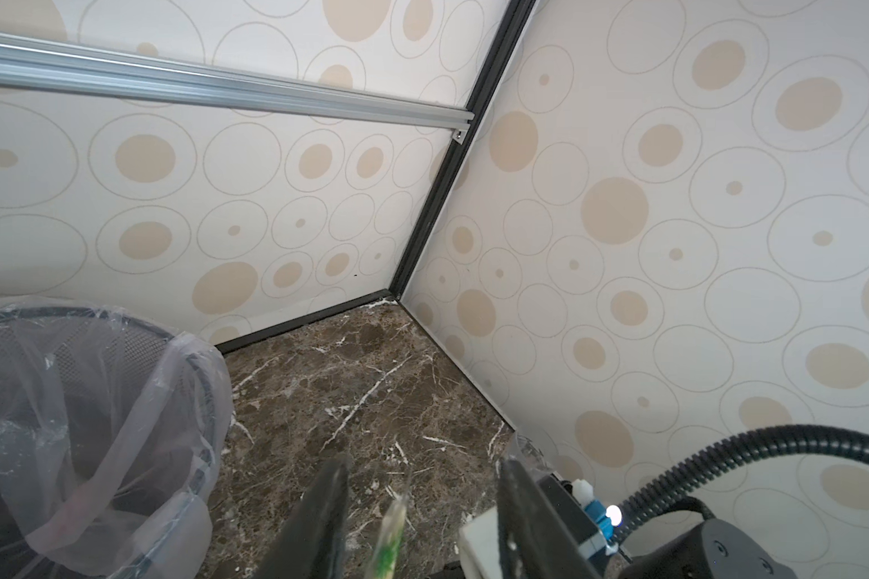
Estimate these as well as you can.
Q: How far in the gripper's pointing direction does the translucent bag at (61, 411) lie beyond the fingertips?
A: Approximately 0.192 m
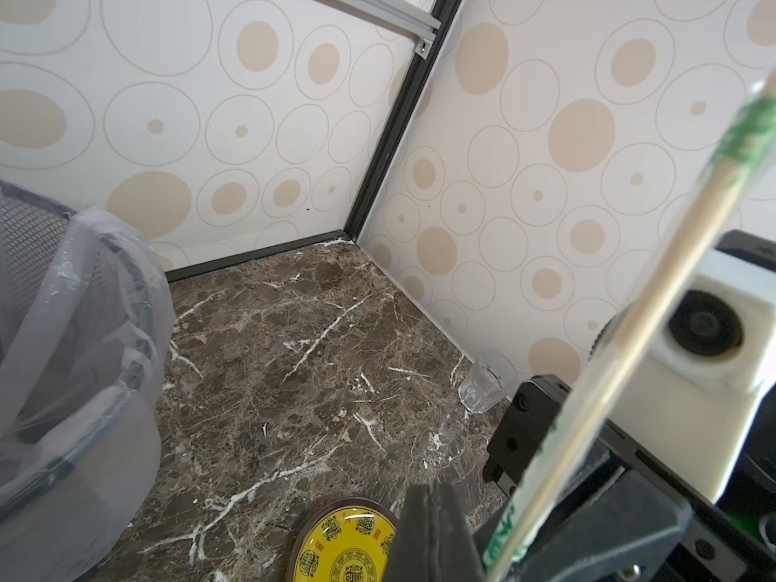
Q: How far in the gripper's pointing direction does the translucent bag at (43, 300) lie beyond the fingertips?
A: Approximately 0.154 m
